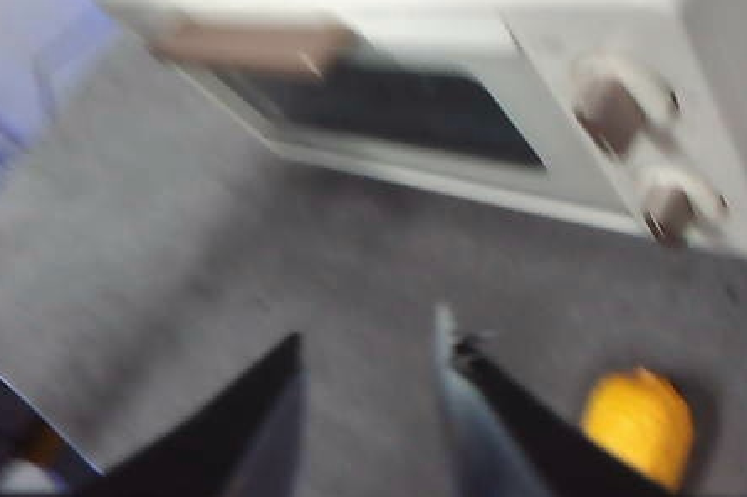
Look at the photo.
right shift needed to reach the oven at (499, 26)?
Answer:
Yes.
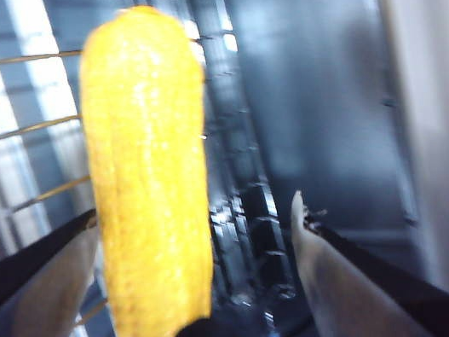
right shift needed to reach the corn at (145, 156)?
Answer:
No.
